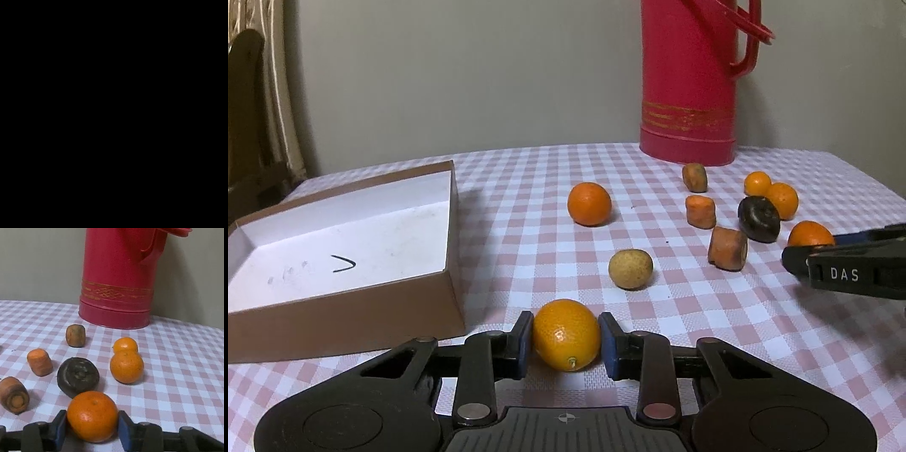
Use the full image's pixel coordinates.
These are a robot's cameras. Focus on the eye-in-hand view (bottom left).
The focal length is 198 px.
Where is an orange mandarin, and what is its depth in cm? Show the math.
Pixel: (92, 416)
Edge pixels: (66, 413), (118, 419)
Size in the image = sqrt((118 - 66)^2 + (419 - 413)^2) = 52 px
Actual size: about 3.5 cm
Distance = focal length * actual size / size in the image = 198 * 3.5 / 52 = 13.3 cm
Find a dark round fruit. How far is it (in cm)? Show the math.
Pixel: (78, 375)
Edge pixels: (57, 383), (96, 368)
Size in the image = sqrt((96 - 57)^2 + (383 - 368)^2) = 42 px
Actual size: about 4.2 cm
Distance = focal length * actual size / size in the image = 198 * 4.2 / 42 = 19.8 cm
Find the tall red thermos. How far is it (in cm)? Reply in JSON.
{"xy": [120, 260], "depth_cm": 29.7}
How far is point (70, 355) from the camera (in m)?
0.27
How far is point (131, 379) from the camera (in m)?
0.22
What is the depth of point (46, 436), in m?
0.10
